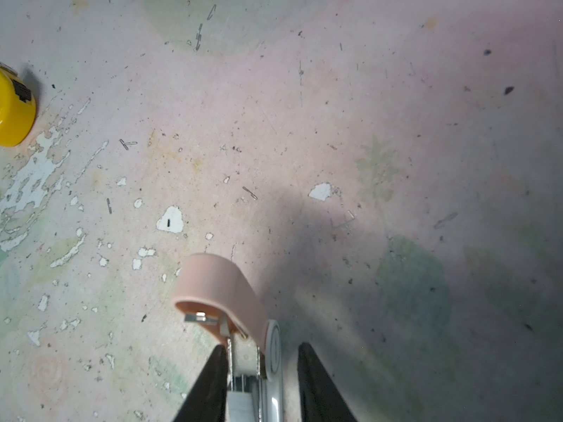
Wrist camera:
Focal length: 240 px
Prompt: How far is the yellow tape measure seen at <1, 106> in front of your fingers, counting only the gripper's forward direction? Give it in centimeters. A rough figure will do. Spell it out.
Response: sixteen centimetres

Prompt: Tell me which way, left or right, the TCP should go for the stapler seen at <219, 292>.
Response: left

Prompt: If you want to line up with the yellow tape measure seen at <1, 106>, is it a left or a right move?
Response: left

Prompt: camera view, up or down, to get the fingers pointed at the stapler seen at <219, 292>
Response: up

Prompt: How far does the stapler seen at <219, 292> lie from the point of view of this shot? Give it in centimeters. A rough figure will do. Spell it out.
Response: eight centimetres

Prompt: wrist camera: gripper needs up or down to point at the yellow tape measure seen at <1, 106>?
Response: up

